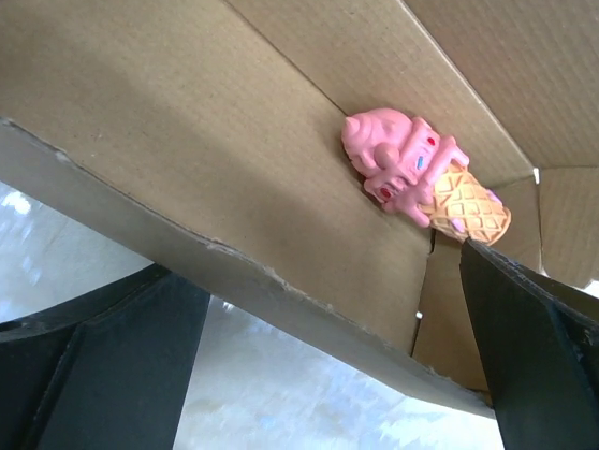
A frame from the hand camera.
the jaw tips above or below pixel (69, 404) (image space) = above
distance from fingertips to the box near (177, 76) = 3.1 inches
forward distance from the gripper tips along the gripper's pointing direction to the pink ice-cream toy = 1.0 inches
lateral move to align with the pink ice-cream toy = 1.1 inches right
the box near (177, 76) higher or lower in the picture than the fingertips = higher
